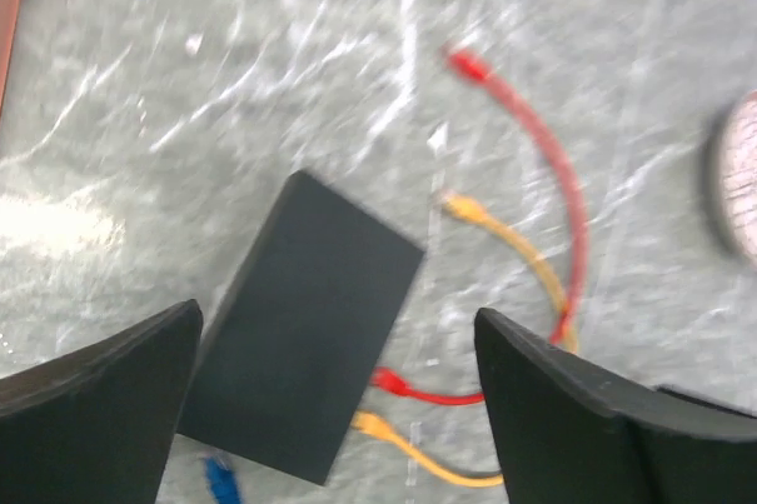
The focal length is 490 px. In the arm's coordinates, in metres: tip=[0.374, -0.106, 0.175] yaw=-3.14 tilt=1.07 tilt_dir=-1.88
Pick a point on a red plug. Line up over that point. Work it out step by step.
Red plug: pixel (386, 379)
Spot straight below the gripper: (227, 311)
Gap right in the picture ~ 0.106 m
Gap up in the picture ~ -0.042 m
Picture right, in the arm's axes = (cos(yaw), sin(yaw)) = (cos(-3.14), sin(-3.14)) = (-1.000, -0.002)
Picture up, in the arm's axes = (-sin(yaw), cos(yaw)) = (0.002, -1.000)
Move = gap right * picture right + gap up * picture up = 0.106 * (-1.000, -0.002) + (-0.042) * (0.002, -1.000) = (-0.106, 0.042) m
Target = tip + move = (0.374, -0.106) + (-0.106, 0.042) = (0.268, -0.064) m
Length of the move = sqrt((-0.106)**2 + 0.042**2) = 0.114 m
Lined up already (within 0.02 m)? 0.114 >= 0.02, so no
